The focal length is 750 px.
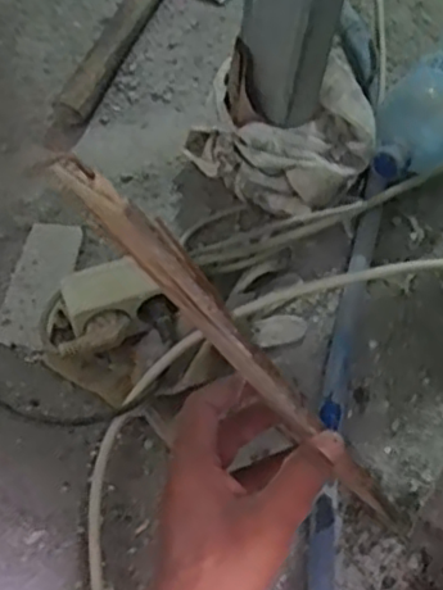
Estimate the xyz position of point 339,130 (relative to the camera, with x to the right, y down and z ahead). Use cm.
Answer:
(10.3, -14.3, 66.3)

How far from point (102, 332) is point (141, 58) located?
0.38m

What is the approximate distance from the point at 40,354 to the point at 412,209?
0.37m

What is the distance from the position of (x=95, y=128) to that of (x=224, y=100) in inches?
7.09

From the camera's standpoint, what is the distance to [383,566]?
0.54 meters

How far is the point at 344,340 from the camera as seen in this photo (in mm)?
628

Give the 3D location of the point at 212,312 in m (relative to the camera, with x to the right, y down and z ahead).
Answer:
(-0.004, 0.008, 0.331)

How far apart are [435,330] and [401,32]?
38.4 cm

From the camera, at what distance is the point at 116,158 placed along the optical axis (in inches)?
30.64

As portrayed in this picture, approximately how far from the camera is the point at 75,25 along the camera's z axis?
0.89m

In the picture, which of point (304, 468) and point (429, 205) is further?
point (429, 205)

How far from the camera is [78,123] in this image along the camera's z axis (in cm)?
79.0

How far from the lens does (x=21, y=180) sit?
0.77 meters

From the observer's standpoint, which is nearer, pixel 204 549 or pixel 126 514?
pixel 204 549

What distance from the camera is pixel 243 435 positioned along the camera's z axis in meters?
0.46

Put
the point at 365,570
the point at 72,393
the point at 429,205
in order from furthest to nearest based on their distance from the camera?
the point at 429,205
the point at 72,393
the point at 365,570

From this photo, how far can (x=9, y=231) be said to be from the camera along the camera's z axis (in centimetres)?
73.6

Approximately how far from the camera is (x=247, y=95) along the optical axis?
2.157 ft

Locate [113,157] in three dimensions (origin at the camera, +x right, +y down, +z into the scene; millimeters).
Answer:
(-108, -138, 780)

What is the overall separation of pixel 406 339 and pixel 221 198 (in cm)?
22.7

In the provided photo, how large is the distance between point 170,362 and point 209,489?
0.20 metres

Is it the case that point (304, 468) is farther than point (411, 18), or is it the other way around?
point (411, 18)

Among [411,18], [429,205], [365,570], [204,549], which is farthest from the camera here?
[411,18]
